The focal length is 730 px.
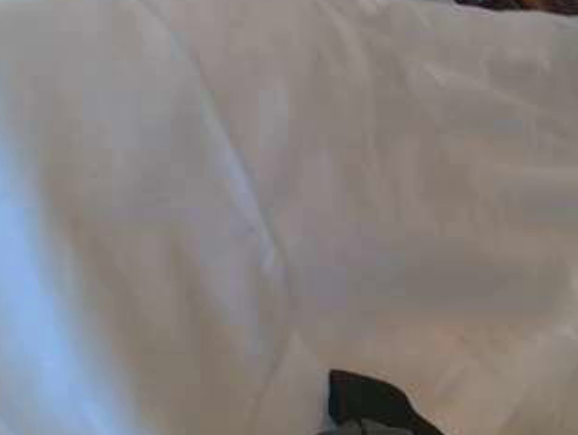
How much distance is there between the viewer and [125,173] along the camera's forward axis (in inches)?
8.72

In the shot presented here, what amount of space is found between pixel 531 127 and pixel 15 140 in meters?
0.483

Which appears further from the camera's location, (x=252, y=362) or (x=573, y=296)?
(x=573, y=296)

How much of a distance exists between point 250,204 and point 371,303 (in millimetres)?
70

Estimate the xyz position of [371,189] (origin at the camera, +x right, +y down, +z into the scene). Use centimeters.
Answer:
(3.7, -1.2, 32.6)

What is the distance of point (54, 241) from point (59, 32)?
7.4 centimetres

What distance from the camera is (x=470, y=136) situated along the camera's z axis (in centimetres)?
48.2

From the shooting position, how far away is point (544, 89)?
0.692 meters

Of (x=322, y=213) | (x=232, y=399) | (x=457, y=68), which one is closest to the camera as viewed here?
(x=232, y=399)

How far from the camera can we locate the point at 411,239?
1.101ft

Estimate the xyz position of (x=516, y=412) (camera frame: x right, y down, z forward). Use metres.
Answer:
(0.103, 0.088, 0.317)

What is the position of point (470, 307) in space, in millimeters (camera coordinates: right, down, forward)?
(88, 44, 347)

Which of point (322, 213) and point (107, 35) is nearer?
point (107, 35)

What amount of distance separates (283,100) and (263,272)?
82 millimetres

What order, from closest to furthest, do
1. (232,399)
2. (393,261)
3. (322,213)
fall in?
(232,399)
(322,213)
(393,261)

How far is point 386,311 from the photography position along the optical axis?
298 millimetres

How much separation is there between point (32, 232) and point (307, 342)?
0.108 m

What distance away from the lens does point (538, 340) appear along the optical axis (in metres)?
0.376

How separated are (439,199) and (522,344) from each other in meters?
0.086

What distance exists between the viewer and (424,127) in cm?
42.4

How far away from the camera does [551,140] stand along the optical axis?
617 mm

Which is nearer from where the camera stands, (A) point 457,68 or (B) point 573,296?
(B) point 573,296

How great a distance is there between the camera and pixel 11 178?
19.3cm
